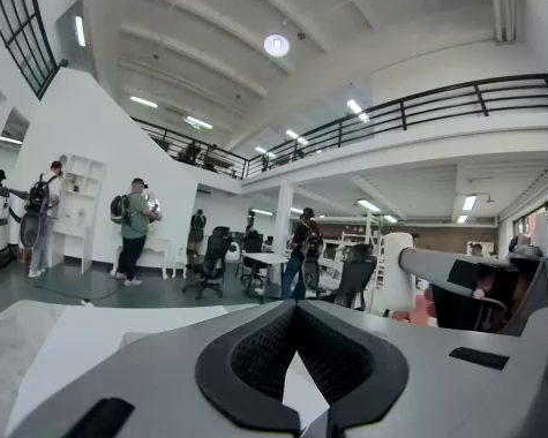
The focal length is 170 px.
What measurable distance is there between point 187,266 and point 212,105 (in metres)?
5.989

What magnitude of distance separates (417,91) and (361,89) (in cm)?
251.9

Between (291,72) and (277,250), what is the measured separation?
5222mm

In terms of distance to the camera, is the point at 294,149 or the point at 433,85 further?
the point at 294,149

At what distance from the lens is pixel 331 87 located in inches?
137.62

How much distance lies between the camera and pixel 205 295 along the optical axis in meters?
2.652

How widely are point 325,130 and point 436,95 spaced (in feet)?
8.296

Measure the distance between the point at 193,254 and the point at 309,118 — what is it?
233.25 inches

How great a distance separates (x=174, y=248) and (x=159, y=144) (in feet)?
10.587

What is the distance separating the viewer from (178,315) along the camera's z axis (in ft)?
2.300

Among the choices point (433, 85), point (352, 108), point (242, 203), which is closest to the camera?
point (433, 85)

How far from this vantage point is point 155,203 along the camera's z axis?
10.417 feet

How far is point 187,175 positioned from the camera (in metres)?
3.593

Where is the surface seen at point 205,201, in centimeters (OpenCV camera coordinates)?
(-225.6, -58.5, 561.4)

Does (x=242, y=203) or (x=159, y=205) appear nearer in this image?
(x=159, y=205)

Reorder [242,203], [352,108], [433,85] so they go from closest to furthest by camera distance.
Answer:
1. [433,85]
2. [352,108]
3. [242,203]

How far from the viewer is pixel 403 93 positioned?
2.290 meters

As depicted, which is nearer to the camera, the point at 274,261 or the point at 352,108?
the point at 274,261

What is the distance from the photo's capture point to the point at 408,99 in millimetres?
2159

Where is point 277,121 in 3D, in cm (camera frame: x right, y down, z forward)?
(6.9, -313.3, 515.7)

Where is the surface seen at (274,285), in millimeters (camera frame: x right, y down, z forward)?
(-14, 1455, 3689)

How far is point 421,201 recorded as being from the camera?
4.137 m

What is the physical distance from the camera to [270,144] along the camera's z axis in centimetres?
754.7
